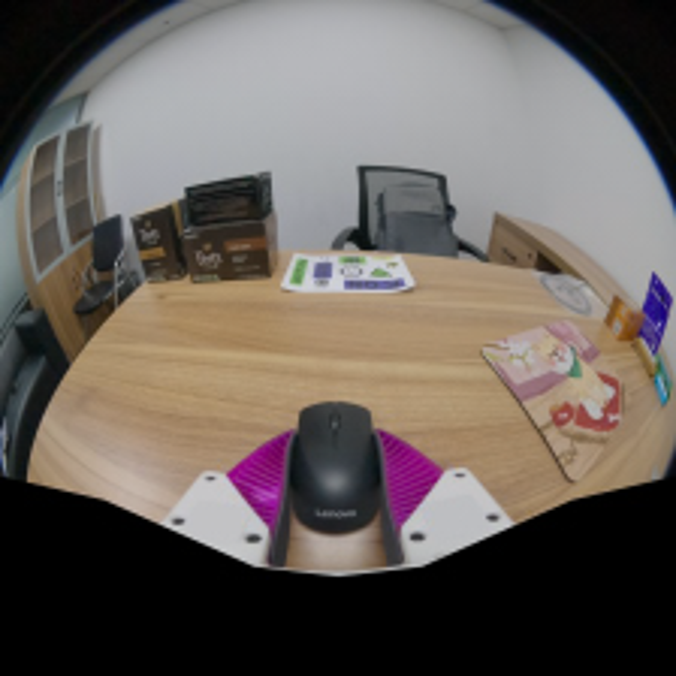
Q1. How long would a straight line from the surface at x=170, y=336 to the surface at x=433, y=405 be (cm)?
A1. roughly 32.2 centimetres

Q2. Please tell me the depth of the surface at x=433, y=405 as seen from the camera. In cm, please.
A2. roughly 22.4 centimetres

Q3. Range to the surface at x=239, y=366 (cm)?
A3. roughly 26.1 centimetres

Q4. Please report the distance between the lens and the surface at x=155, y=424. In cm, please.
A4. roughly 19.6 centimetres

